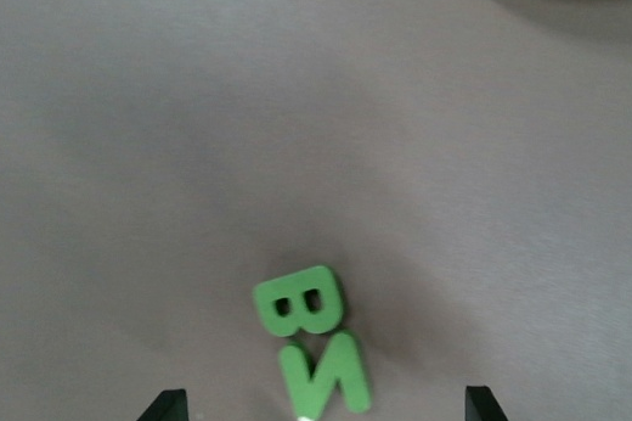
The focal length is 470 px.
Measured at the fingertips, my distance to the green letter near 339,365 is 1.5 cm.
